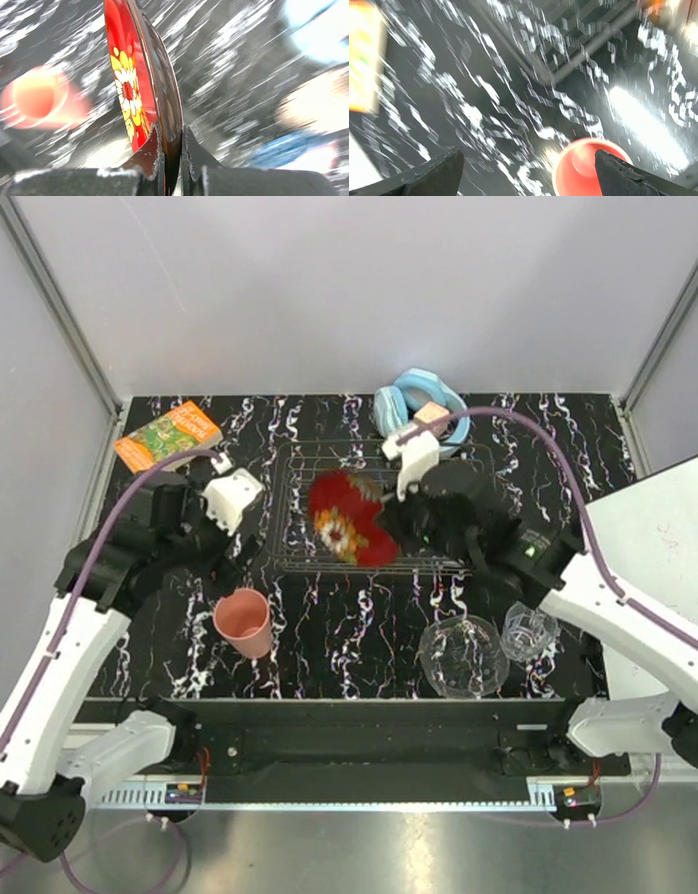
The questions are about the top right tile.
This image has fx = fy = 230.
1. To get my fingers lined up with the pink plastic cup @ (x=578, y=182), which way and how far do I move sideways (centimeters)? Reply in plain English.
The horizontal offset in the image from the tool tip to the pink plastic cup @ (x=578, y=182) is 6.9cm right.
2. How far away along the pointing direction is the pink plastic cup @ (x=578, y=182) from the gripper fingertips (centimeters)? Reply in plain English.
Looking down the gripper's axis, the fingertips are behind the pink plastic cup @ (x=578, y=182) by 6.8cm.
